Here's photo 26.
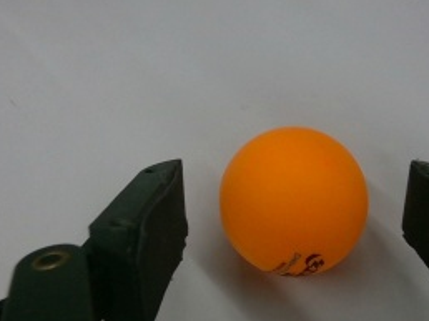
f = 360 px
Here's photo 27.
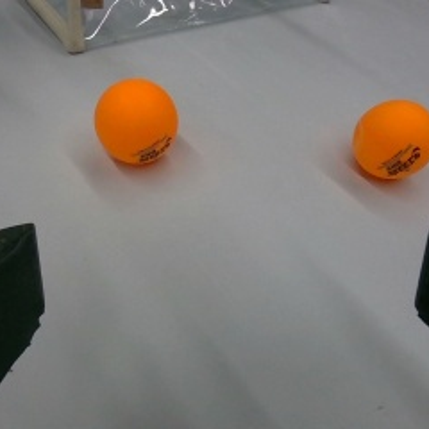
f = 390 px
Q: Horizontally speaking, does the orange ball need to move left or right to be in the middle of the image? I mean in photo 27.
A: right
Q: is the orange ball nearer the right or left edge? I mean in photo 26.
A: right
